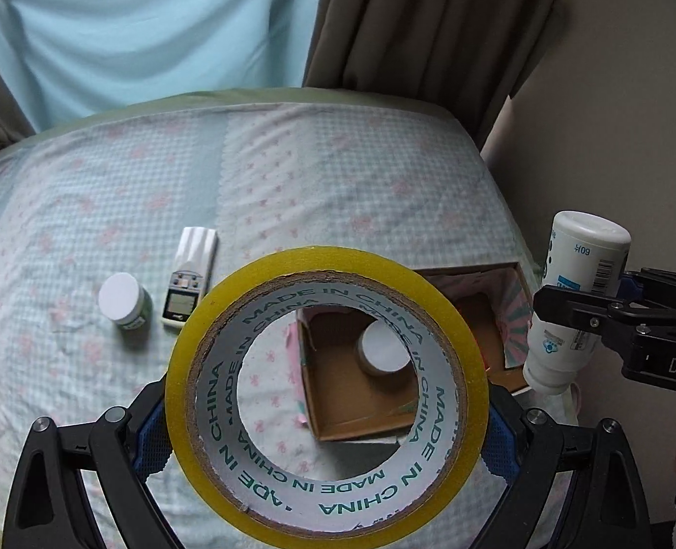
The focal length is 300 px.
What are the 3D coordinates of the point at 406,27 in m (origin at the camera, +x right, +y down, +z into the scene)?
(0.177, -0.612, 0.551)

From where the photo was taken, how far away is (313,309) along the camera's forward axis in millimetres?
388

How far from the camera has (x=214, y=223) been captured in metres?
0.451

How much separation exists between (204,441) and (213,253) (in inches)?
15.40

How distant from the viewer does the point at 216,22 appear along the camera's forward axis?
1.916ft

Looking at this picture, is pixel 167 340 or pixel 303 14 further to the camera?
pixel 303 14

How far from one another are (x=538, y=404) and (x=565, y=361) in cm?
38.0

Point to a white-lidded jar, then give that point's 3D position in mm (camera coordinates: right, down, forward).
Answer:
(384, 352), at (58, 96, 361)

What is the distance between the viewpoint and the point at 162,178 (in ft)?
1.542

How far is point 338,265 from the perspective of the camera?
8.1 cm

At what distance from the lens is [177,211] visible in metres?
0.447

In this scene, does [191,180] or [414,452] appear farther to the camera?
[191,180]

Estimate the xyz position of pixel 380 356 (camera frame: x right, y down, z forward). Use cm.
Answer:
(5.2, 10.0, 35.8)

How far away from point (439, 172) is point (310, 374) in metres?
0.475

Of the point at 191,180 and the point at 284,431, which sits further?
the point at 191,180

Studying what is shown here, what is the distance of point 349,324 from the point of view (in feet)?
1.344

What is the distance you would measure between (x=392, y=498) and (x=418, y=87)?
91.3cm

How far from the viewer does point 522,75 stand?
569 millimetres
